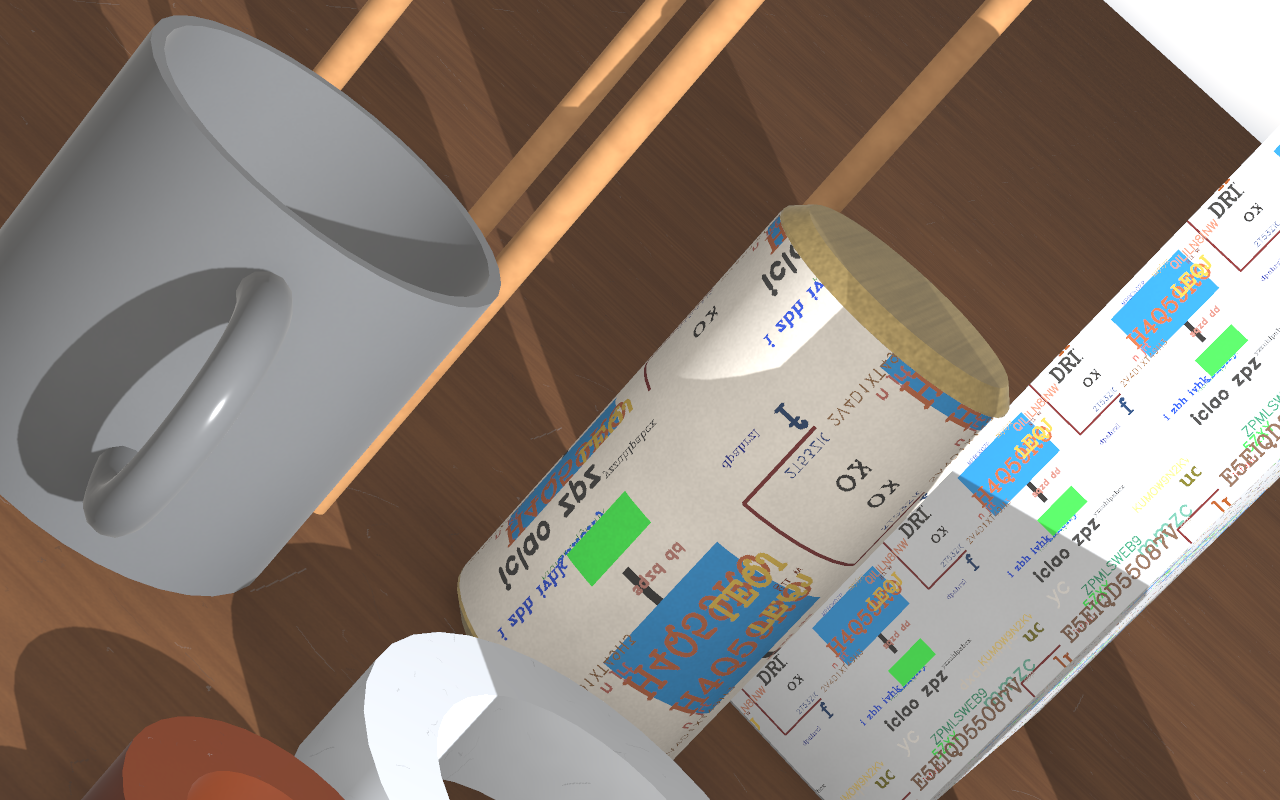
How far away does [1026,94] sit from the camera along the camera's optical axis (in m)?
2.279

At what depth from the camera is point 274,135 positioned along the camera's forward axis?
0.489 metres

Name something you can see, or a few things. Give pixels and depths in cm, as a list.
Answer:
- can (739,476): 48.9 cm

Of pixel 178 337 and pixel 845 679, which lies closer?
pixel 178 337

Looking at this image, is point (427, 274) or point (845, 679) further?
point (845, 679)

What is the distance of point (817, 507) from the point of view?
490 mm

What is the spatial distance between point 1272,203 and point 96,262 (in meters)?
0.275

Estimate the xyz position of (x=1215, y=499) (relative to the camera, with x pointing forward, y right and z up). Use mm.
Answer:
(551, 137, -24)

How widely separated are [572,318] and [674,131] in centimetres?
33.3

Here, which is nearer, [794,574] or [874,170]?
[794,574]

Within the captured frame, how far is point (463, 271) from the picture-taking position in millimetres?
475

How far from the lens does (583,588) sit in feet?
1.649

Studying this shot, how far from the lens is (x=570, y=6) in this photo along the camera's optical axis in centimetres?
112.3

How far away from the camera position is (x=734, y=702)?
59.8 cm

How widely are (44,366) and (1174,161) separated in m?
2.595

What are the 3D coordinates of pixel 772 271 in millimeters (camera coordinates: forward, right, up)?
(490, 28, 27)

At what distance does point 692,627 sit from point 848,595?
0.094 meters

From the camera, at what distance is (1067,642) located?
22.27 inches
